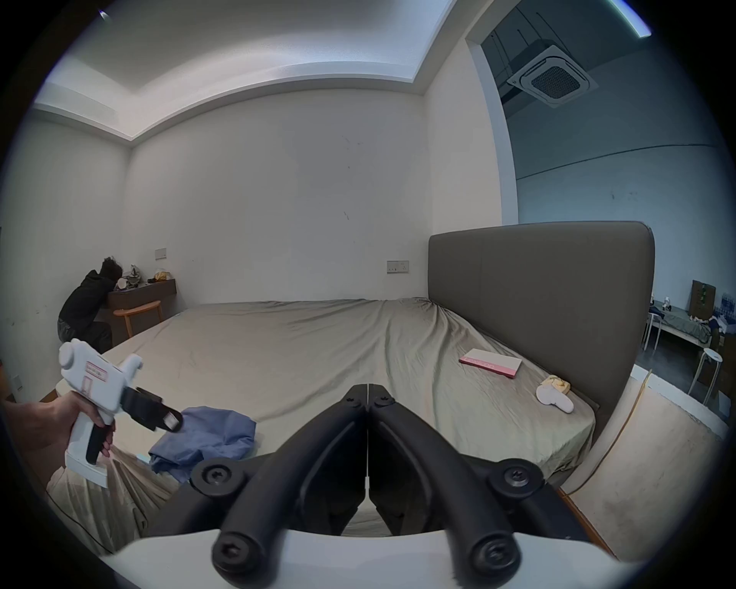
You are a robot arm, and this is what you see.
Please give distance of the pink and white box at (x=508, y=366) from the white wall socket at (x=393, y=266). About 118.6 cm.
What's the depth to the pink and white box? Depth: 62.5 cm.
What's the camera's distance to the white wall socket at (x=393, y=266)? 167.5 cm from the camera.
